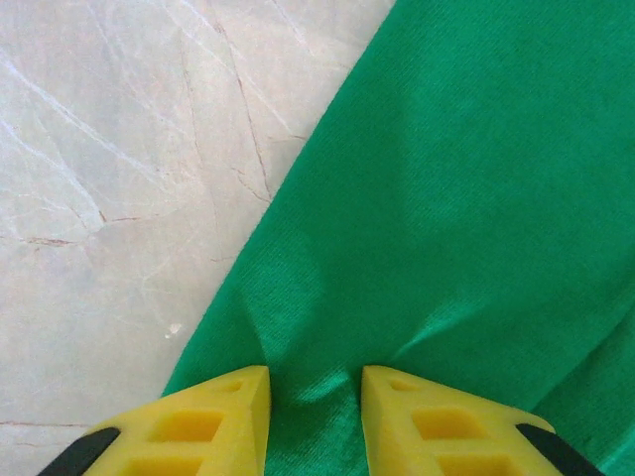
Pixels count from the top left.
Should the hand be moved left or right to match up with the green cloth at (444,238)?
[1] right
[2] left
[1] right
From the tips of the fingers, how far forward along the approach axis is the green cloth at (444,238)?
0.7 centimeters
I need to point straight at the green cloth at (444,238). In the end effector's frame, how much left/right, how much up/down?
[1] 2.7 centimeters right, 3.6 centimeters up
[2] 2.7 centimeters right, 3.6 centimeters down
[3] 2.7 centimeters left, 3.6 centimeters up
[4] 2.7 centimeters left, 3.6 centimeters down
[1] 2.7 centimeters right, 3.6 centimeters up
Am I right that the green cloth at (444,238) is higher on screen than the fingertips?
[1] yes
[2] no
[1] yes
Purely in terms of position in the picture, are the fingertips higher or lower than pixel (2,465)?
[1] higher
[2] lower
[1] higher
